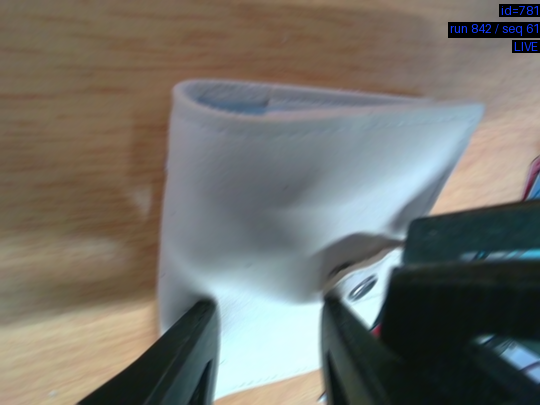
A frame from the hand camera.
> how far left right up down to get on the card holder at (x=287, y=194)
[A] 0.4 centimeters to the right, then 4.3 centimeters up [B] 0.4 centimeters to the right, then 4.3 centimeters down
[A]
